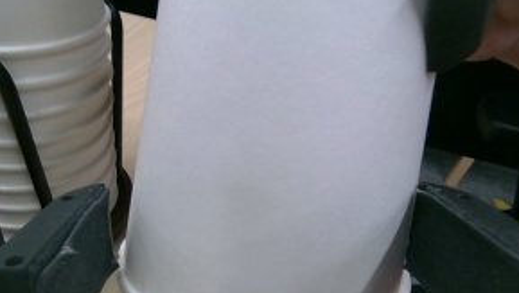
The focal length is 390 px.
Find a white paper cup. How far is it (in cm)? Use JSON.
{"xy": [273, 160], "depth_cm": 7.3}
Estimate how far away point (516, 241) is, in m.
0.067
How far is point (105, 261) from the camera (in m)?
0.093
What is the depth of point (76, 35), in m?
0.160
